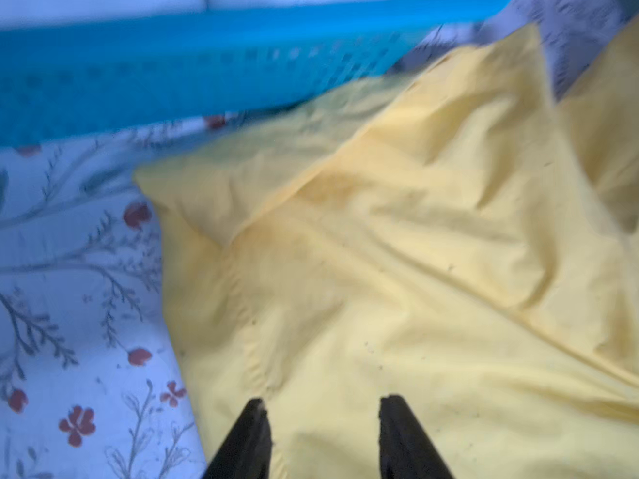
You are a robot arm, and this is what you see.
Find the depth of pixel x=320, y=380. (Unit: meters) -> 0.189 m.
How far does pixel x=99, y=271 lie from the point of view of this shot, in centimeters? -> Its depth is about 18.1 cm.
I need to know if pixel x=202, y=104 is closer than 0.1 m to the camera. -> No
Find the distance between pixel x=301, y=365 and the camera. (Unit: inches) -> Approximately 7.4 in.
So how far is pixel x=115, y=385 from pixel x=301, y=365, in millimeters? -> I'd say 98 mm.
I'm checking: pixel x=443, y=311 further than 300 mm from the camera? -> No
